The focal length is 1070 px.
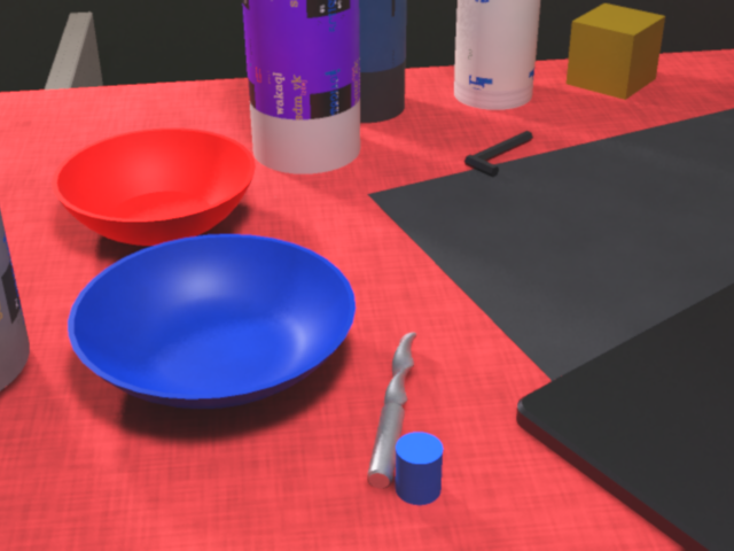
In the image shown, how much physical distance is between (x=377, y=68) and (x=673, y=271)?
269mm

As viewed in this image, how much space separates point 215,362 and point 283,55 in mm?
231

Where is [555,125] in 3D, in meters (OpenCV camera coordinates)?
(0.137, -0.109, 0.788)

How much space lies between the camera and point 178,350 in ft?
1.82

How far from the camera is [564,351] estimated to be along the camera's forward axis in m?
0.56

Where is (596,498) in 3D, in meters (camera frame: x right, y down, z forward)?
(0.100, 0.097, 0.471)

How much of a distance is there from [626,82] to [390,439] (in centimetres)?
43.8

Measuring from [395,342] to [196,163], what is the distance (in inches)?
8.50

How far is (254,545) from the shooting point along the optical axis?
0.45 m

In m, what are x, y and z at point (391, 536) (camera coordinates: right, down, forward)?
(0.010, 0.110, 0.452)

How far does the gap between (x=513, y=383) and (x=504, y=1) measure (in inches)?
13.35

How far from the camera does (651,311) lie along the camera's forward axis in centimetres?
58.9

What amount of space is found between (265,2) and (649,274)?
0.29 m

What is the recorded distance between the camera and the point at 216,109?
2.685 ft

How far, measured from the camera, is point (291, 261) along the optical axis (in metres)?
0.59

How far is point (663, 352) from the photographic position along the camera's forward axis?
1.765 ft

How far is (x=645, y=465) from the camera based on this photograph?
0.47 m

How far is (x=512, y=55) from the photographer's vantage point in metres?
0.79
